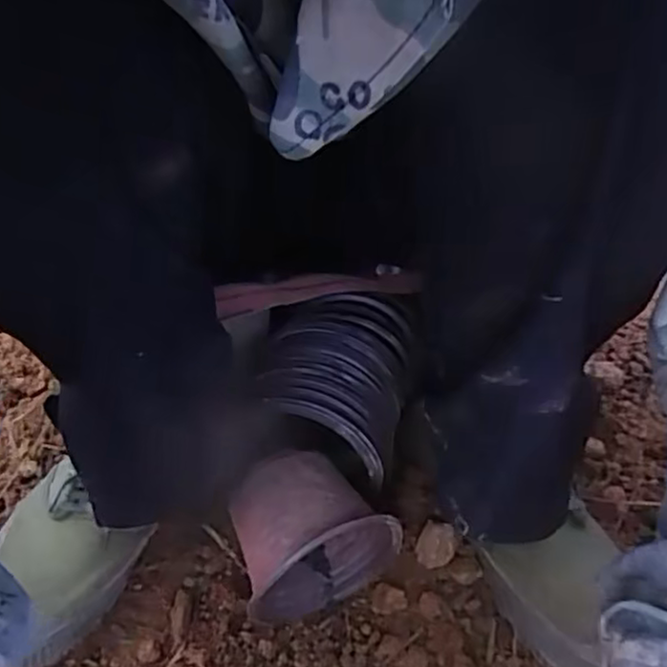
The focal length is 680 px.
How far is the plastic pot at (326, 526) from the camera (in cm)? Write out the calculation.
Opposite edges: (234, 529), (402, 529)
Actual size ~ 10.9 cm
Apparent size = 402 - 234 = 168 px
Distance from the camera = focal length * actual size / apparent size = 680 * 10.9 / 168 = 44.1 cm
